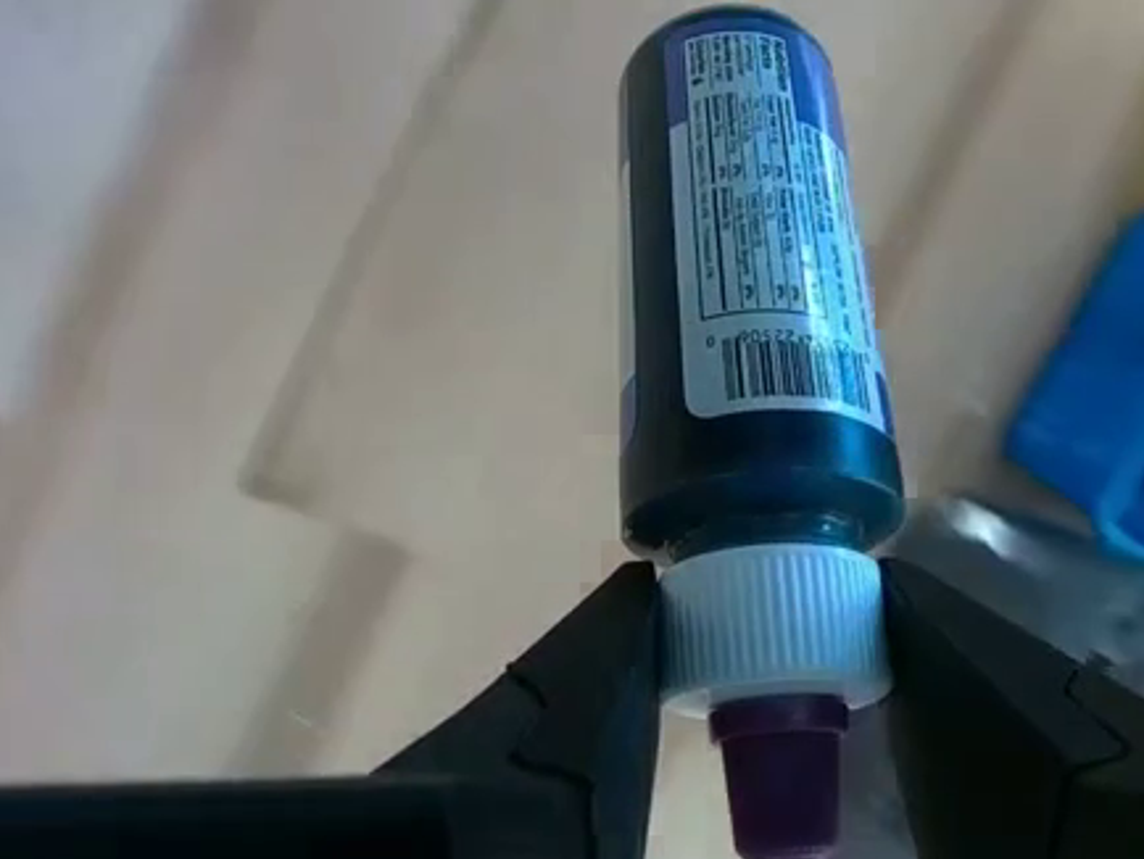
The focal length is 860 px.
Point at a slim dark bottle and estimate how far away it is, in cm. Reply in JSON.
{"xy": [747, 285], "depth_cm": 10.1}
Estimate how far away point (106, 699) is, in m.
0.191
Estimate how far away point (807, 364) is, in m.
0.097
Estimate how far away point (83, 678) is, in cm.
18.7
